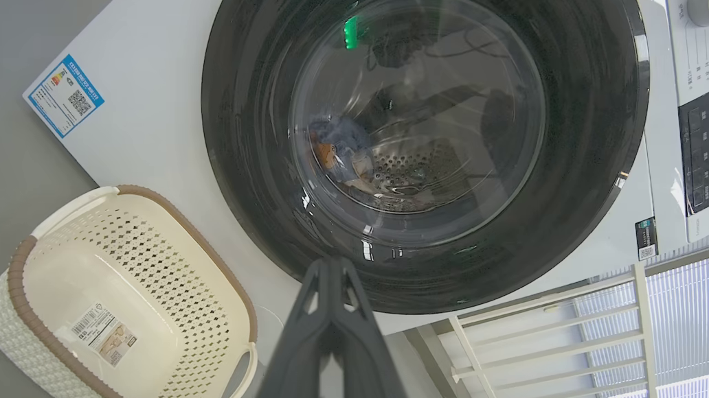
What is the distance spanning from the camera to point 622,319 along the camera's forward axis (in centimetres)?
124.3

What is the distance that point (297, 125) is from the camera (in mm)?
418

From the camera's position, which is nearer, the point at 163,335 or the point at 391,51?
the point at 391,51

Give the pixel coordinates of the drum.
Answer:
[417,169]

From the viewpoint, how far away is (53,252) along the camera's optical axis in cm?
39.5

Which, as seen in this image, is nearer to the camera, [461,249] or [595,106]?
[595,106]

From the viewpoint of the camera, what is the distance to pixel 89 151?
0.450m

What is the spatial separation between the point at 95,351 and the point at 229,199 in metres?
0.261

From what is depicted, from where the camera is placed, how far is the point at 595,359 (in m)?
1.315

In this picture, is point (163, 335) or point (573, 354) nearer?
point (163, 335)

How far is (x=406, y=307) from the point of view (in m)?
0.454

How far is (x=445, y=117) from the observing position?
1.365 feet

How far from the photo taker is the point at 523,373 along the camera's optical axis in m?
1.364

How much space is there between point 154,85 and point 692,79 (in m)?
0.582

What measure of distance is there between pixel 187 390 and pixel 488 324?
1172 millimetres

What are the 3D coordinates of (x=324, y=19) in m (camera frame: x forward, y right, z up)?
(0.347, -0.031, 0.185)

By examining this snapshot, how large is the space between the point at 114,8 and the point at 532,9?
0.441 metres

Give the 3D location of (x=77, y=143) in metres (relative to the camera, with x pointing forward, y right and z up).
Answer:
(0.447, -0.391, 0.079)
